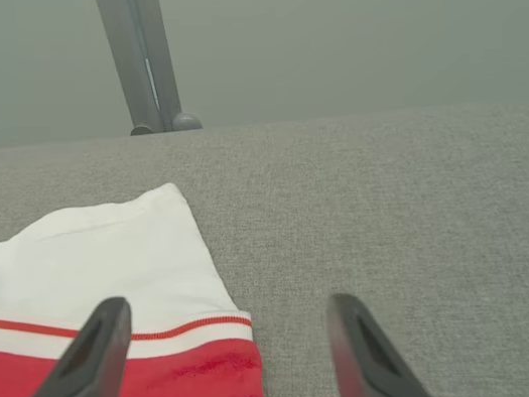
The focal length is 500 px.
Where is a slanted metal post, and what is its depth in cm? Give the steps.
Position in the image: (134, 21)
Endpoints: (103, 28), (161, 12)
Span in pixels = √((161 - 103)² + (28 - 12)²) = 60 px
Physical span ≈ 6.7 cm
Distance from the camera = focal length × physical span / span in pixels = 500 × 6.7 / 60 = 55.8 cm
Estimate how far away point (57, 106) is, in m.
0.62
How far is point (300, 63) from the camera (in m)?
0.56
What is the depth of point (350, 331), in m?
0.10
